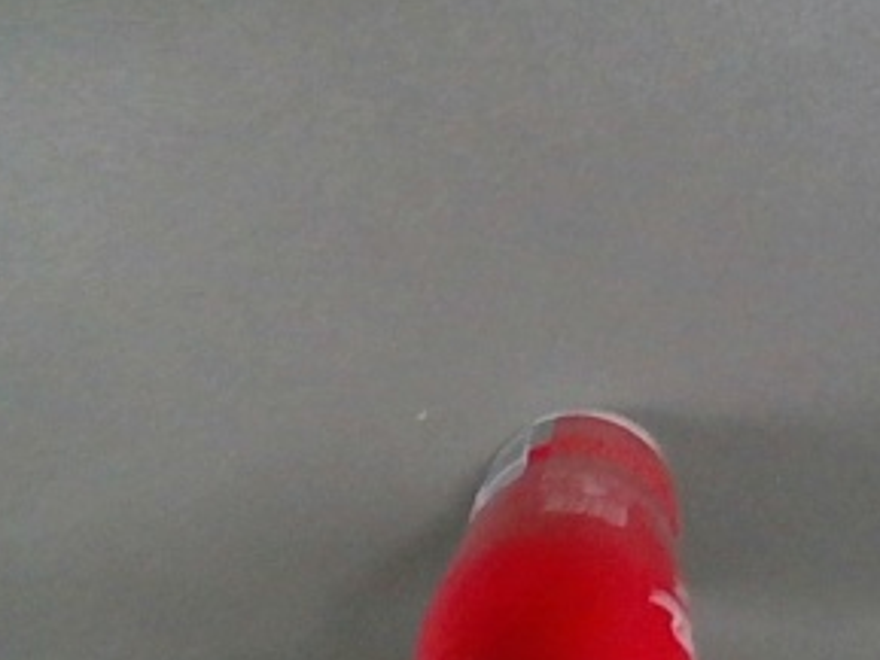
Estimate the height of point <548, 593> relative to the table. 0.116 m
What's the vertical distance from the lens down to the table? 0.302 m
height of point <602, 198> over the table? 0.000 m
